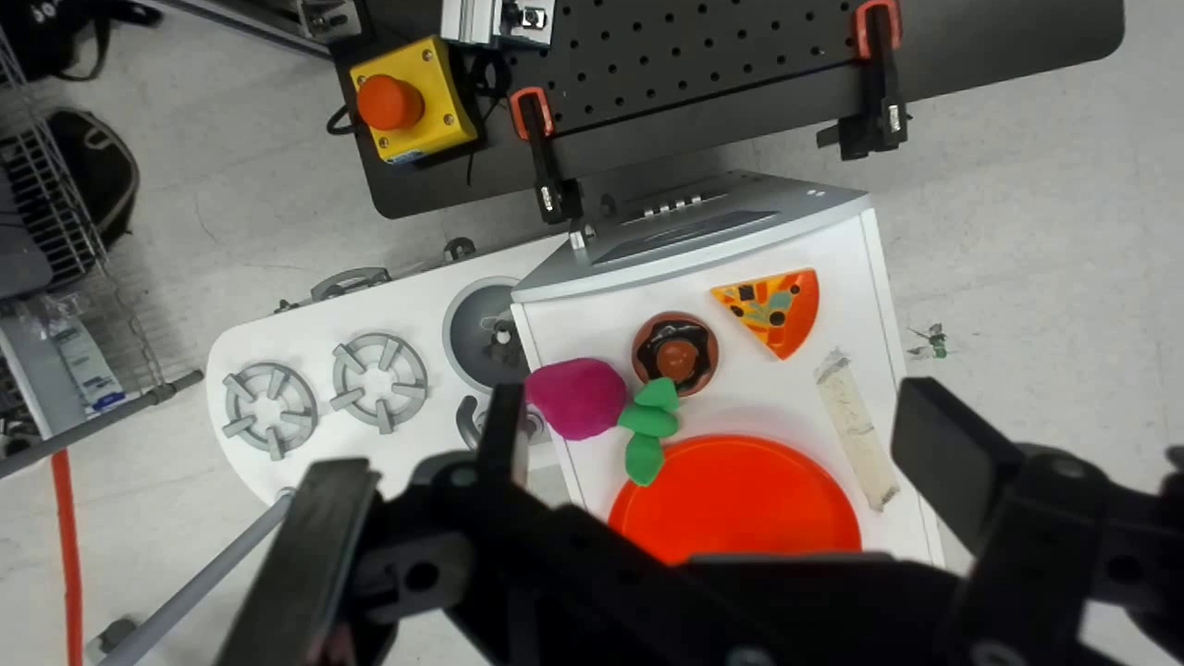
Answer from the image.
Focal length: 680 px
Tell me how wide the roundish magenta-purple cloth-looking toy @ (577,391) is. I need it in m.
0.061m
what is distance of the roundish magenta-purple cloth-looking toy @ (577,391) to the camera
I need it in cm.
45.6cm
